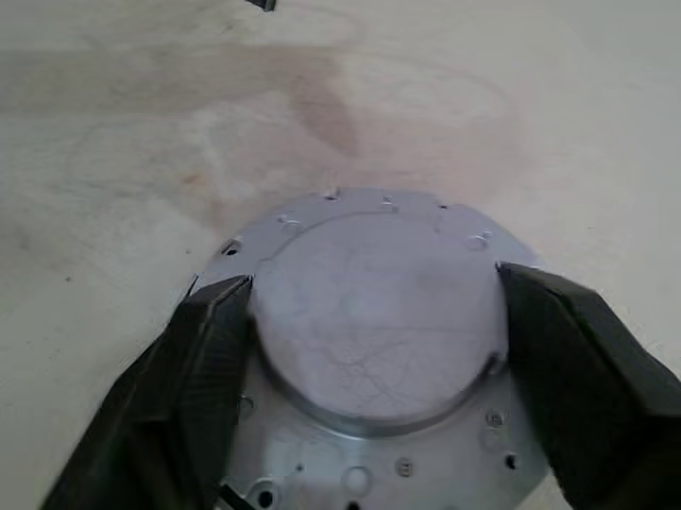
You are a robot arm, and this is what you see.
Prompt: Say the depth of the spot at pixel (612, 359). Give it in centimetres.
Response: 6.1 centimetres

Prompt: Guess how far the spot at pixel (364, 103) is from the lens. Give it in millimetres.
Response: 212 millimetres

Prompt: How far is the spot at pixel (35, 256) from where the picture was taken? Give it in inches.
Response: 5.8 inches

